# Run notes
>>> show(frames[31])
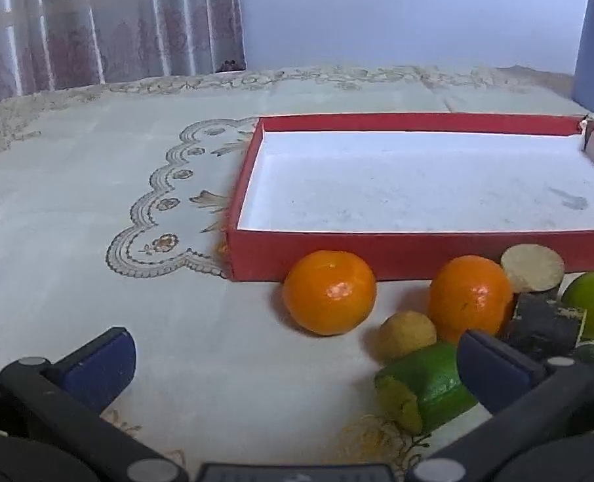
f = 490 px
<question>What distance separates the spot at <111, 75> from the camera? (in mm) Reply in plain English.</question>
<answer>The spot at <111, 75> is at a depth of 988 mm.</answer>
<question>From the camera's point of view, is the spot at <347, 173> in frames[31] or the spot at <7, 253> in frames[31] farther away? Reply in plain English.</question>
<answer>Of the spot at <7, 253> in frames[31] and the spot at <347, 173> in frames[31], the more distant from the viewpoint is the spot at <347, 173> in frames[31].</answer>
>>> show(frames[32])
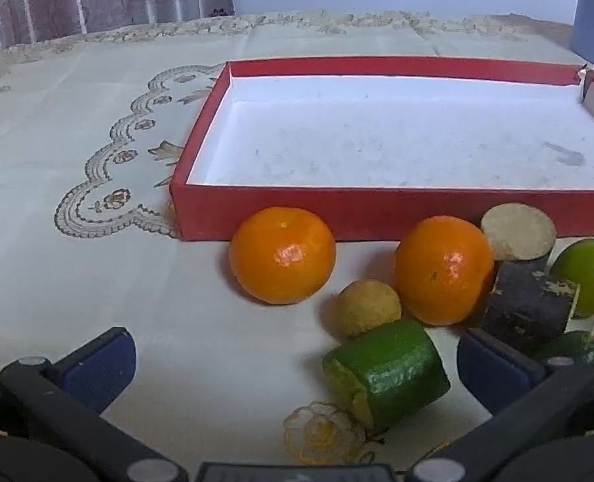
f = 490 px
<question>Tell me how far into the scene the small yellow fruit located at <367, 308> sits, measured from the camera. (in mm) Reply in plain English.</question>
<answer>The scene depth at the small yellow fruit located at <367, 308> is 185 mm.</answer>
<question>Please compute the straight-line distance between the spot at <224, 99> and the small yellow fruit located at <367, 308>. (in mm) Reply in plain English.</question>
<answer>The real-world distance between the spot at <224, 99> and the small yellow fruit located at <367, 308> is approximately 224 mm.</answer>
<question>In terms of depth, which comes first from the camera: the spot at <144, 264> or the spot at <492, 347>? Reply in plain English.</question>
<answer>Of the spot at <144, 264> and the spot at <492, 347>, the lower depth value goes to the spot at <492, 347>.</answer>
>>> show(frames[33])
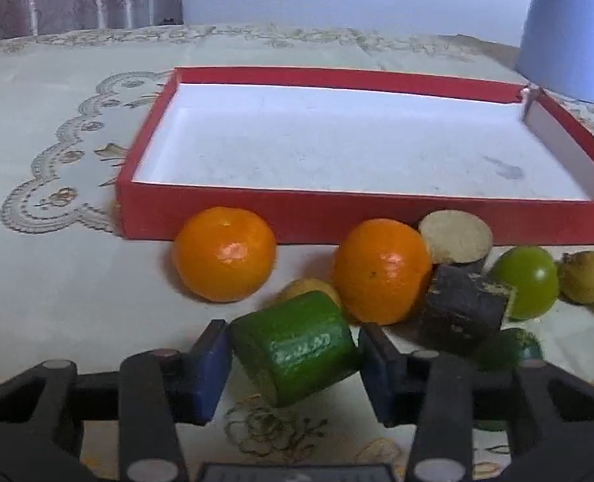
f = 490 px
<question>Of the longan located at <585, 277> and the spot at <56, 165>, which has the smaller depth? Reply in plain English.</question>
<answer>Comparing how far the longan located at <585, 277> and the spot at <56, 165> are from the camera, the nearer is the longan located at <585, 277>.</answer>
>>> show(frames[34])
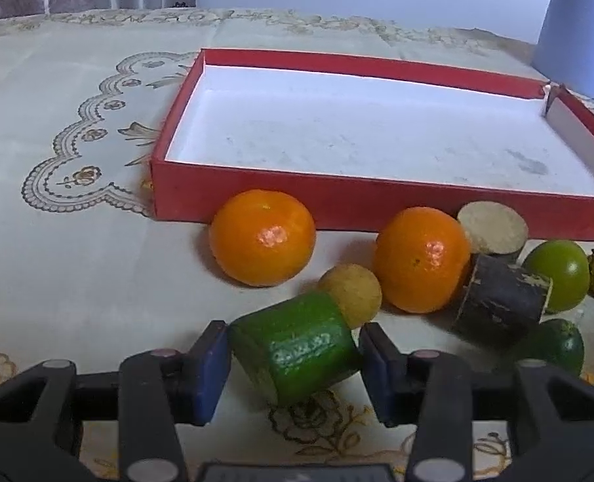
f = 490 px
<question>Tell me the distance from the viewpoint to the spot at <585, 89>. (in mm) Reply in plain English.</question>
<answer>Relative to the camera, the spot at <585, 89> sits at a depth of 513 mm.</answer>
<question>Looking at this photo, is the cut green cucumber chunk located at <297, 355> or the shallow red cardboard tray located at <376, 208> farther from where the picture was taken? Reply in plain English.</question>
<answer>Checking the cut green cucumber chunk located at <297, 355> against the shallow red cardboard tray located at <376, 208>, the farther from the camera turns out to be the shallow red cardboard tray.</answer>
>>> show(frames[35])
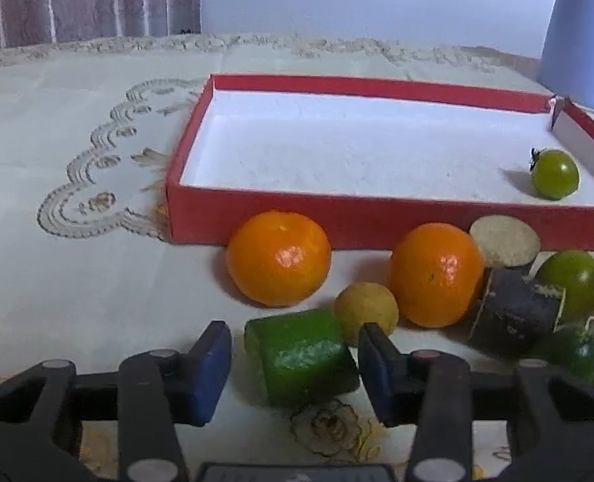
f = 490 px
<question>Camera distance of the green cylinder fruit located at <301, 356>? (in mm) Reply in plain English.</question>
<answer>The camera sees the green cylinder fruit located at <301, 356> at a depth of 145 mm.</answer>
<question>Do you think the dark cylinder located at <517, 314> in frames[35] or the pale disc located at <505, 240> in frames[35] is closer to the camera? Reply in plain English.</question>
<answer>The nearer to the camera, of the dark cylinder located at <517, 314> in frames[35] and the pale disc located at <505, 240> in frames[35], is the dark cylinder.</answer>
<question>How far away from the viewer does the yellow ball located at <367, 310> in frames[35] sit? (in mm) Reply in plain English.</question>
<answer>The range from the camera to the yellow ball located at <367, 310> in frames[35] is 189 mm.</answer>
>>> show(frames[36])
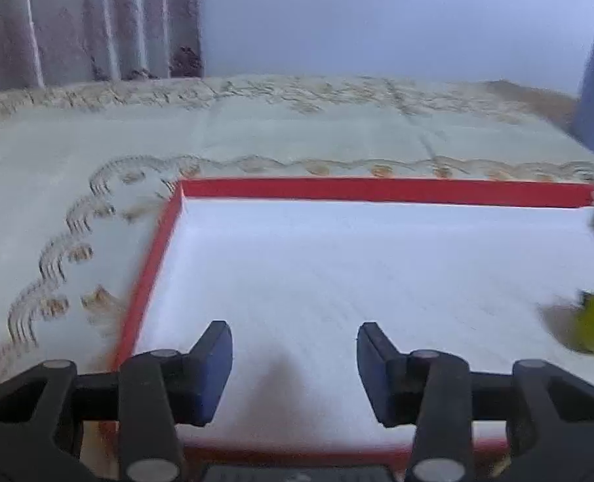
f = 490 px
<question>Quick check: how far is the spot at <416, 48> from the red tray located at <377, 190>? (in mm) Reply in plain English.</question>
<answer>From the spot at <416, 48> to the red tray located at <377, 190> it is 888 mm.</answer>
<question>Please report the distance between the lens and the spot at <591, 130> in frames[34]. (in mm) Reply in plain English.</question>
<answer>The camera's distance to the spot at <591, 130> in frames[34] comes out to 343 mm.</answer>
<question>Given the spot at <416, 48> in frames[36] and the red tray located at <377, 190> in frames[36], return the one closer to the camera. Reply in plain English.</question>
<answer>From the camera's viewpoint, the closer of the spot at <416, 48> in frames[36] and the red tray located at <377, 190> in frames[36] is the red tray located at <377, 190> in frames[36].</answer>
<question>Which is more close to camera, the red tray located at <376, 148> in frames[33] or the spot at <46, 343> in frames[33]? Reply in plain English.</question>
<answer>Between the red tray located at <376, 148> in frames[33] and the spot at <46, 343> in frames[33], the one that comes first in depth is the spot at <46, 343> in frames[33].</answer>
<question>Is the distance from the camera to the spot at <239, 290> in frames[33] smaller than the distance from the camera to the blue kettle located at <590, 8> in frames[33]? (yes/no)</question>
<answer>Yes.</answer>
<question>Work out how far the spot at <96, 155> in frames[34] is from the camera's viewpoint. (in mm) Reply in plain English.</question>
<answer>The depth of the spot at <96, 155> in frames[34] is 291 mm.</answer>
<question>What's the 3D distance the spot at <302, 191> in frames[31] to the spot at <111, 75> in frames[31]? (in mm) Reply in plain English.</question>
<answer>Between the spot at <302, 191> in frames[31] and the spot at <111, 75> in frames[31], the distance is 818 mm.</answer>
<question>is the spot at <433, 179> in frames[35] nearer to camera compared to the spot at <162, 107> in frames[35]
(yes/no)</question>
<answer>Yes.</answer>
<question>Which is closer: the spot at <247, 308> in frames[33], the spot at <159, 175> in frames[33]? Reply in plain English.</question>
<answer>Between the spot at <247, 308> in frames[33] and the spot at <159, 175> in frames[33], the one closer to the camera is the spot at <247, 308> in frames[33].</answer>
